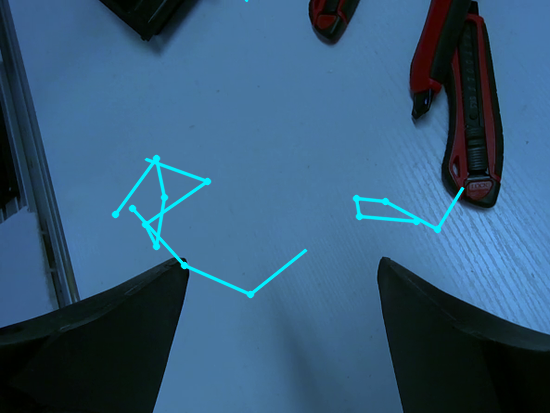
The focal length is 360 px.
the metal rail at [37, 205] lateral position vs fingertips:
left: 0.316 m
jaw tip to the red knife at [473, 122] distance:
0.198 m
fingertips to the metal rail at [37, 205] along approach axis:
0.218 m
